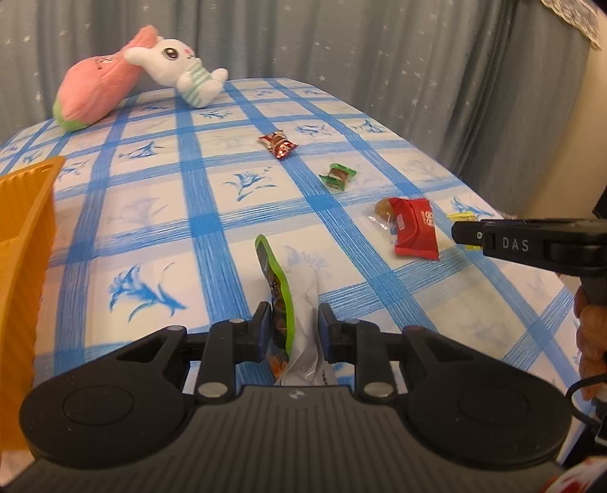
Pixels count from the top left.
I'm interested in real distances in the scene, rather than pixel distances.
What's the distance between pixel (403, 120) and pixel (458, 256)? Answer: 96.5 centimetres
Distance, pixel (53, 229) to pixel (359, 194)? Answer: 31.6 centimetres
is pixel (53, 229) behind pixel (221, 328) depth-wise
True or false? Answer: true
How far away does pixel (494, 305) sit from the point where this was shot? Answer: 19.7 centimetres
